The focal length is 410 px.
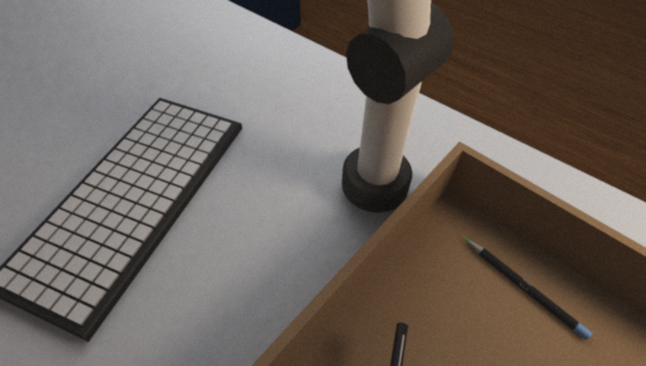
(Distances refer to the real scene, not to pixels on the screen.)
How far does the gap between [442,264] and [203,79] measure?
429 mm

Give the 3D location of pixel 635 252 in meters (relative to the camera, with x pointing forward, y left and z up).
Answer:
(0.369, -0.282, -0.062)

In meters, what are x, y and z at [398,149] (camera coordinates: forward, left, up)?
(0.416, -0.077, 0.034)

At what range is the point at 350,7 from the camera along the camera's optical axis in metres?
2.29

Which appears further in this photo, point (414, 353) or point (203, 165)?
point (203, 165)

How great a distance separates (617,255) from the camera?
1.263 feet

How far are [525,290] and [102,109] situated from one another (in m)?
0.58

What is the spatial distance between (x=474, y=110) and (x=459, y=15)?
745 millimetres

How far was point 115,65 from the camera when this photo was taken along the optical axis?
63.3cm

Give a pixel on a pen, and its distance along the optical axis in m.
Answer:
(532, 291), 0.411 m

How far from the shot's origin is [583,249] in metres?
0.41

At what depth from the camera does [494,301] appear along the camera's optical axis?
41.3 cm

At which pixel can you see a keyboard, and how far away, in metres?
[115,218], 0.451 metres

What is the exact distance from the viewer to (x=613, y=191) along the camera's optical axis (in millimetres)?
499

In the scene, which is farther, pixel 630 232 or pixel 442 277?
pixel 630 232

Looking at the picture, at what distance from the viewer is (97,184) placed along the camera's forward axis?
1.575ft

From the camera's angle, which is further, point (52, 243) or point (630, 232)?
point (630, 232)

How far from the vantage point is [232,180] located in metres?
0.50

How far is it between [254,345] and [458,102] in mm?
1684
